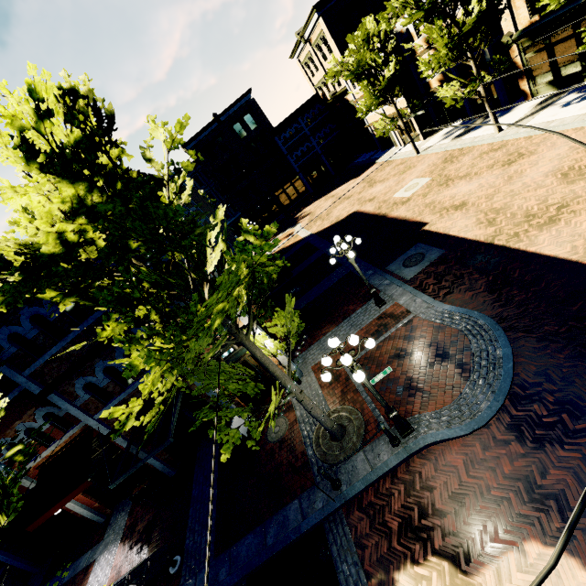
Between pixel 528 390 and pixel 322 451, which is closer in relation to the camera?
pixel 528 390

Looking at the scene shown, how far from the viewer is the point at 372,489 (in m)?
7.35

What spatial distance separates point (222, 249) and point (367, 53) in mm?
21944

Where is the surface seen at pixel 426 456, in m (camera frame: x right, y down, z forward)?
(3.26, 4.00, 7.16)

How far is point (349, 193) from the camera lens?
2980cm

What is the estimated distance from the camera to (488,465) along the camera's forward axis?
247 inches

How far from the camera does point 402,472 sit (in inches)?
284

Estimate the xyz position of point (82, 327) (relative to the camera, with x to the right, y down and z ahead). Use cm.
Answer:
(-705, 115, 984)

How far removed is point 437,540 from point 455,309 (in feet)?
21.2

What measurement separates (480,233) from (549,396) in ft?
25.3

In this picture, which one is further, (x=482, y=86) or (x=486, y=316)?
(x=482, y=86)

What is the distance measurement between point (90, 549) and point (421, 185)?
85.6ft

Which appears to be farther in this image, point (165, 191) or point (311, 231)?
point (311, 231)

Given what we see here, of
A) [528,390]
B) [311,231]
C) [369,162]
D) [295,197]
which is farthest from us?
[295,197]

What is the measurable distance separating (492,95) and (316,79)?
79.0 ft

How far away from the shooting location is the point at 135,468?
30.3 feet

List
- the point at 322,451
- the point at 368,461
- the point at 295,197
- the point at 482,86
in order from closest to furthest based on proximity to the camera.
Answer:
the point at 368,461 → the point at 322,451 → the point at 482,86 → the point at 295,197

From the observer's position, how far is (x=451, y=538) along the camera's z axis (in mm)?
5766

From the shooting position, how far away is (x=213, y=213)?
27.0 m

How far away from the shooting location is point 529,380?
7.04 meters

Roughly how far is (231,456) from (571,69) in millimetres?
26434

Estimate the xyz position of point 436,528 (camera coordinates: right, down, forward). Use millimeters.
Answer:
(2948, 4850, 6027)

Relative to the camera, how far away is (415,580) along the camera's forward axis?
5648 mm
